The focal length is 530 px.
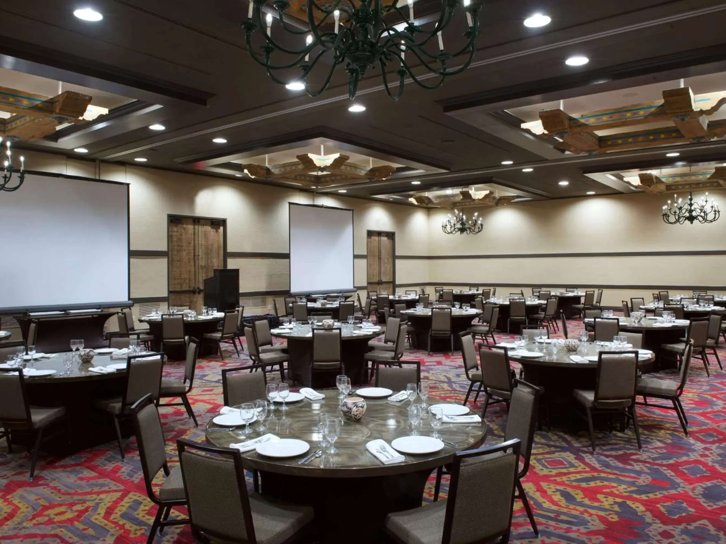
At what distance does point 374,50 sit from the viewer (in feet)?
9.24

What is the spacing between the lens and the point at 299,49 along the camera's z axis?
5226 mm

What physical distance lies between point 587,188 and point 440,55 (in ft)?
44.1

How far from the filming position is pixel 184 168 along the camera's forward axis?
1157 cm

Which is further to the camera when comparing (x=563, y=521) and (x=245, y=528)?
(x=563, y=521)

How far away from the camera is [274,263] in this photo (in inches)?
546

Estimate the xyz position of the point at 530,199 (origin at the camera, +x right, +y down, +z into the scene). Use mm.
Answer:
(5446, -2361, 17341)

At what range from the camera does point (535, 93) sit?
6353mm

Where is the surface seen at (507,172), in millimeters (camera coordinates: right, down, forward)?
(3336, -2290, 12340)

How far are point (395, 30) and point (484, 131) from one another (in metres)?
5.75

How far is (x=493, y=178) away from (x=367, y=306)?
4.43 meters

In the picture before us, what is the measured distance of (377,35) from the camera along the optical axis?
2.80 m

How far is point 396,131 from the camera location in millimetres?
8481

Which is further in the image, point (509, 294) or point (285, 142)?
point (509, 294)

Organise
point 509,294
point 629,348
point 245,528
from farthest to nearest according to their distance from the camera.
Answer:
point 509,294 → point 629,348 → point 245,528

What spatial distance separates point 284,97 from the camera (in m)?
6.75

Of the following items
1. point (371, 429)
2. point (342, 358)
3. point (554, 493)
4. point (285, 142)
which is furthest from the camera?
point (285, 142)

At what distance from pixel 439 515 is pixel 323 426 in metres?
0.69

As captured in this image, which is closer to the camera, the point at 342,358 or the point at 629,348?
the point at 629,348

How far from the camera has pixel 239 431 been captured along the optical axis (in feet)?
9.73

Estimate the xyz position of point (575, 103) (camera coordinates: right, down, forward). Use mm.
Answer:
(3111, -2467, 7842)

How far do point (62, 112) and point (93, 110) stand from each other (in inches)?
70.1

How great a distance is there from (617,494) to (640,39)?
405cm
